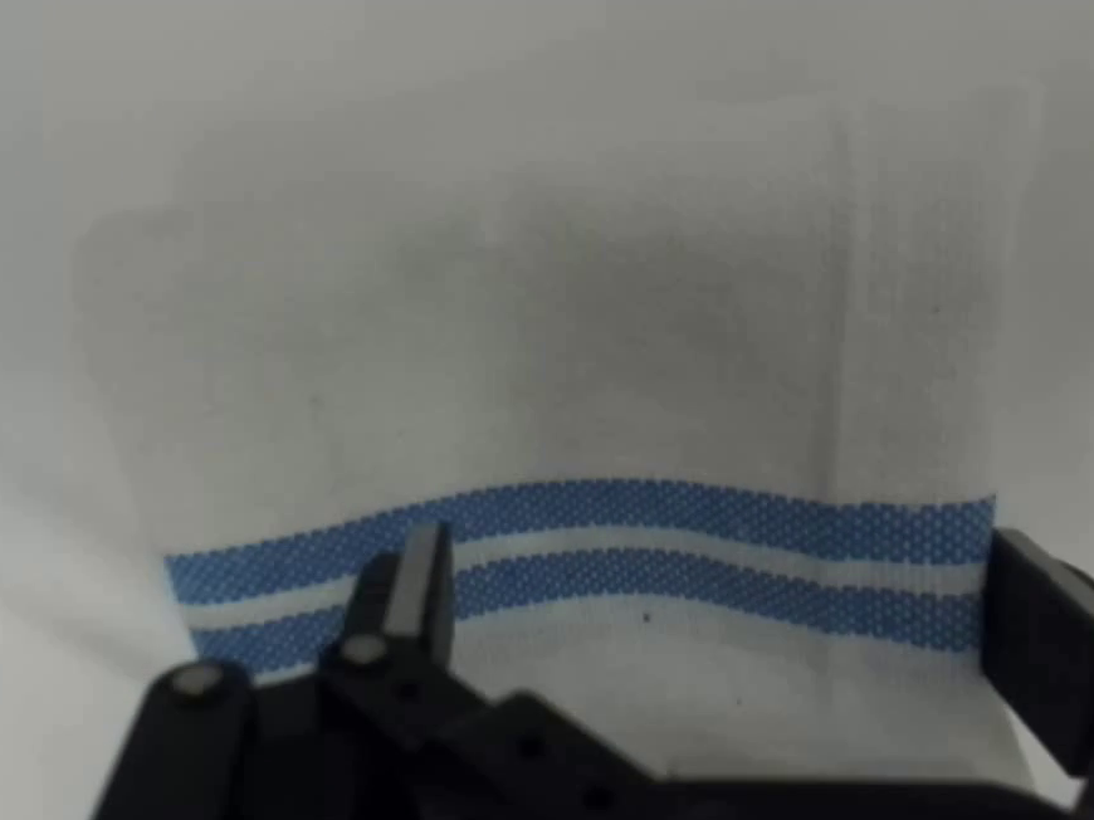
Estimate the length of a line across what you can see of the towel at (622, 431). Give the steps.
Actual span ≈ 16.3 cm
Endpoints: (110, 426), (988, 436)
Span in the image = √((988 − 110)² + (436 − 426)²) = 878 px
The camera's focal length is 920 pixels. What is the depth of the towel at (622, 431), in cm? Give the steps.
Distance = focal length × actual span / span in the image = 920 × 16.3 / 878 = 17.1 cm
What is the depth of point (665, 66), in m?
0.164
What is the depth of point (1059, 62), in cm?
16.8
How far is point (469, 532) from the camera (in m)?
0.185
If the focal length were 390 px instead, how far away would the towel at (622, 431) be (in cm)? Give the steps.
Distance = focal length × actual span / span in the image = 390 × 16.3 / 878 = 7.2 cm
